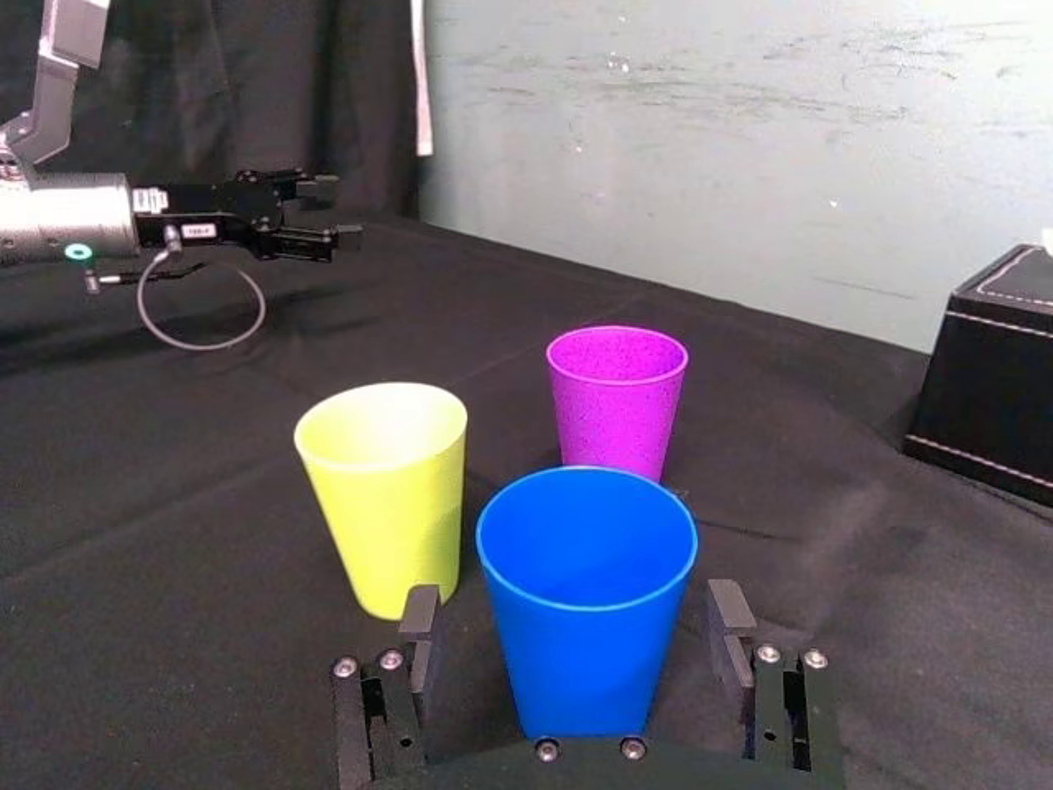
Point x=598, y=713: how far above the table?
approx. 3.4 cm
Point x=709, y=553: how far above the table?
approx. 0.0 cm
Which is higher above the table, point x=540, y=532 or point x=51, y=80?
point x=51, y=80
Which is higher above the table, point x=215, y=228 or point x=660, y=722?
point x=215, y=228
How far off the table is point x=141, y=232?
approx. 10.0 cm
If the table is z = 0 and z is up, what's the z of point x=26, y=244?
approx. 10.2 cm
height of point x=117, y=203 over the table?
approx. 12.0 cm
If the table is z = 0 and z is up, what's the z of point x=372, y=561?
approx. 3.6 cm
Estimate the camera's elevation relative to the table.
approx. 20.4 cm
